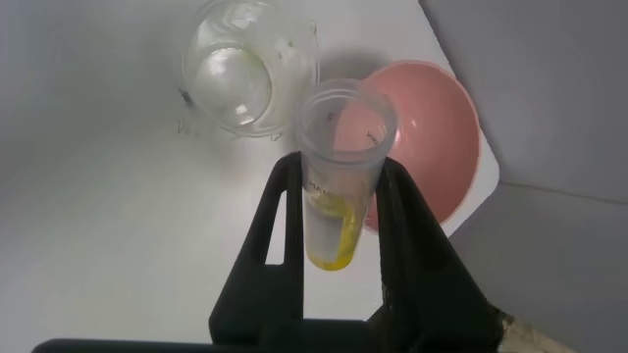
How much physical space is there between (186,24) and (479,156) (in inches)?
11.02

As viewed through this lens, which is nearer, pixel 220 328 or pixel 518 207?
pixel 220 328

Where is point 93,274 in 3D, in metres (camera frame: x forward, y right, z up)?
(0.261, -0.180, -0.078)

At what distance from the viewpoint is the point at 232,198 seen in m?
0.292

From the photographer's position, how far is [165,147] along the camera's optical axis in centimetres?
26.6

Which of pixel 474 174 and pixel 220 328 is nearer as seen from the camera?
pixel 220 328

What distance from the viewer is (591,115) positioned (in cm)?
27.6

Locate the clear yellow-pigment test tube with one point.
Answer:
(334, 191)

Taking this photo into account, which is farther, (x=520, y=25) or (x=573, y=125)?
(x=573, y=125)

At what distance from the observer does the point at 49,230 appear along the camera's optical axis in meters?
0.246

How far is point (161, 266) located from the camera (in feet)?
0.914

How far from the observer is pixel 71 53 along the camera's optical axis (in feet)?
0.770

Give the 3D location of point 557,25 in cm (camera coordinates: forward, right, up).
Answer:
(24.8, 19.3, 12.1)

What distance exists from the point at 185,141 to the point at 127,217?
3.11 inches

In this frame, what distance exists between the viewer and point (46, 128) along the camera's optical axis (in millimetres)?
236

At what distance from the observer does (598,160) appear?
0.301 metres

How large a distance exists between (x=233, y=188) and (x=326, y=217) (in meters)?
0.178
